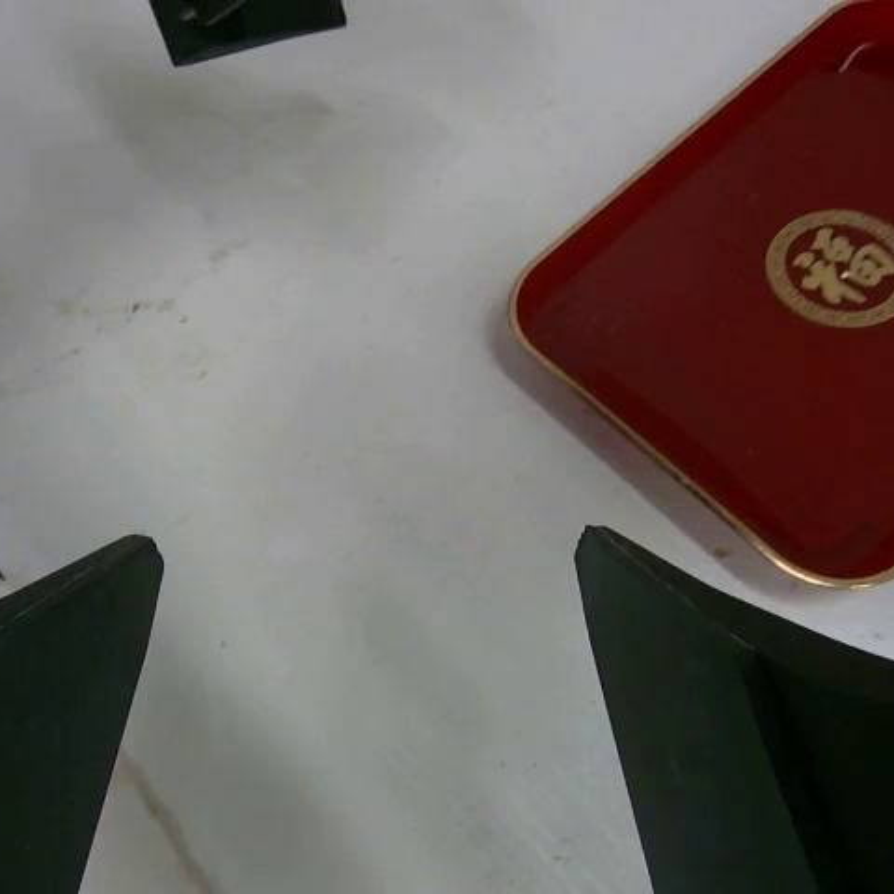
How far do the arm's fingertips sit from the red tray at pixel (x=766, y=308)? 22.0 centimetres.
